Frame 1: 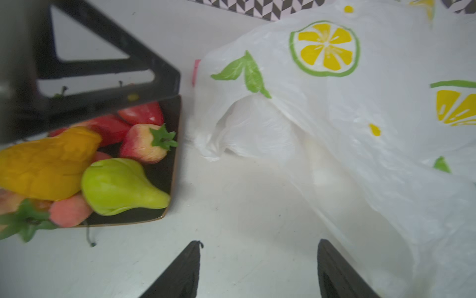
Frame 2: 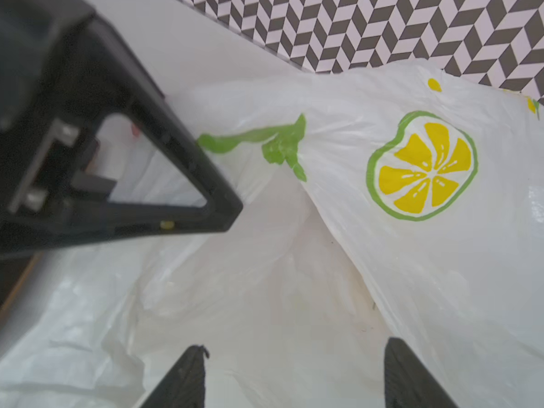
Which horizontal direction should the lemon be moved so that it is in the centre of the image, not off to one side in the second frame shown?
Left

